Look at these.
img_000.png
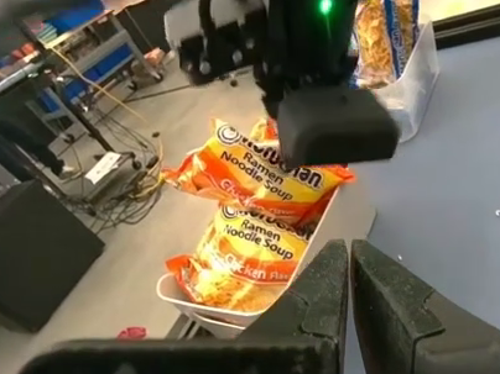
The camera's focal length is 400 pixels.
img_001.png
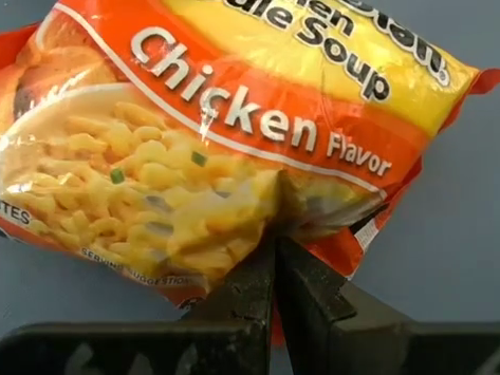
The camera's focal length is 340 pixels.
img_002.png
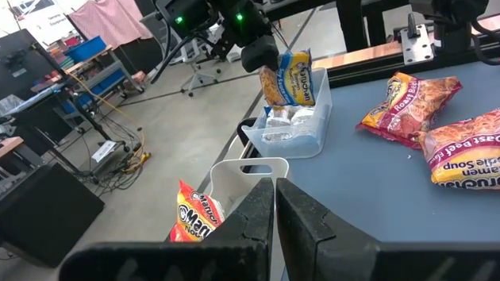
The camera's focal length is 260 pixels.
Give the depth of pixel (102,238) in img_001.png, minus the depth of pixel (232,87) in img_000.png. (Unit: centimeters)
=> -362 centimeters
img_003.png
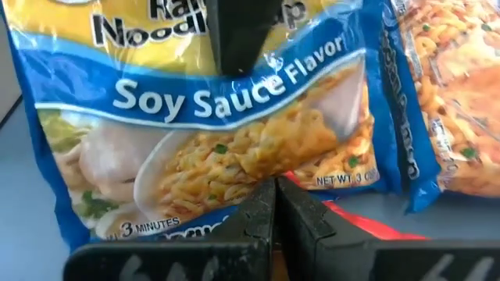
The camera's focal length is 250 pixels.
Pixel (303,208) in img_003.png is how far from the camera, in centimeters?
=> 7 centimeters
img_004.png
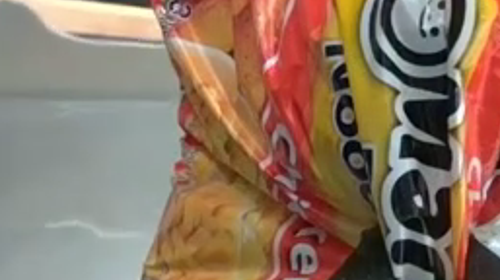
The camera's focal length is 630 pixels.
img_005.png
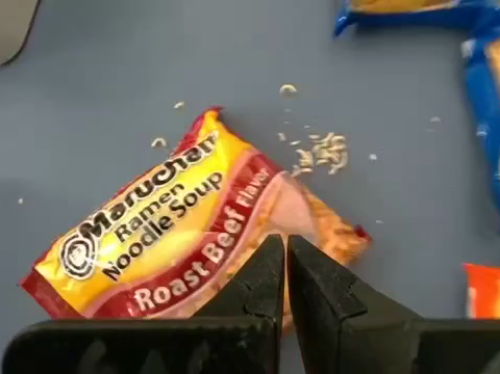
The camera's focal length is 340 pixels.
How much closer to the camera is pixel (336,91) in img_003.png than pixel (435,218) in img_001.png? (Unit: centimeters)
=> 3 centimeters
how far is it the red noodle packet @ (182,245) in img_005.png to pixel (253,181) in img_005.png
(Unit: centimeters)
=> 4 centimeters
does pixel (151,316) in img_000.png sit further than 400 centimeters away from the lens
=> No
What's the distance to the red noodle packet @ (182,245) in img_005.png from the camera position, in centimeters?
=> 15 centimeters
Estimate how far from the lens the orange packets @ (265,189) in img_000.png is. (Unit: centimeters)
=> 33 centimeters
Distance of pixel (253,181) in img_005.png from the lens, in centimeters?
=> 16 centimeters
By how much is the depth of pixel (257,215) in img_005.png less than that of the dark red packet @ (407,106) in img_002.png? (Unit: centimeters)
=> 24 centimeters
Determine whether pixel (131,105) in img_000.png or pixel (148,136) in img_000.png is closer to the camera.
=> Pixel (148,136) in img_000.png
